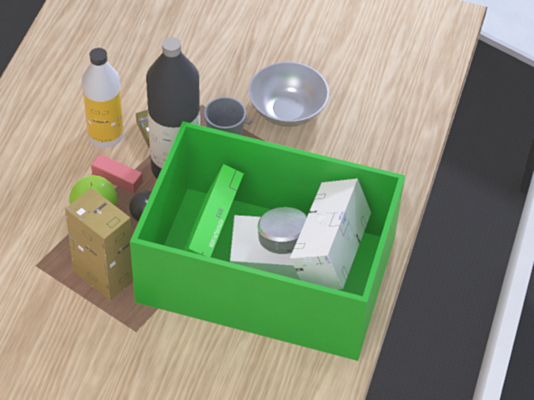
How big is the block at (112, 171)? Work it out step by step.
Actual size: about 9.3 cm
Opposite edges: (93, 162), (140, 184)
Size in the image = sqrt((140 - 93)^2 + (184 - 162)^2) = 52 px
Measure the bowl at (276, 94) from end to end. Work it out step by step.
Actual size: about 14.4 cm
Opposite edges: (249, 94), (328, 94)
Size in the image = 328 - 249 = 79 px
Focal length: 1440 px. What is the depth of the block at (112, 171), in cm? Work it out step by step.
Depth = focal length * actual size / size in the image = 1440 * 9.3 / 52 = 257.5 cm
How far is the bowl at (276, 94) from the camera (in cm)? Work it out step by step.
Depth = focal length * actual size / size in the image = 1440 * 14.4 / 79 = 262.5 cm
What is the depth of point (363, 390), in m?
2.28
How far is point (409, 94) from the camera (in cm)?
267.6
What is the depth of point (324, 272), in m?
2.24
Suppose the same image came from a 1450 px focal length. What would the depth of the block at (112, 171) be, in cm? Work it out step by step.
Depth = focal length * actual size / size in the image = 1450 * 9.3 / 52 = 259.3 cm
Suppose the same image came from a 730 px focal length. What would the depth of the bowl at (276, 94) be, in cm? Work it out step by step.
Depth = focal length * actual size / size in the image = 730 * 14.4 / 79 = 133.1 cm
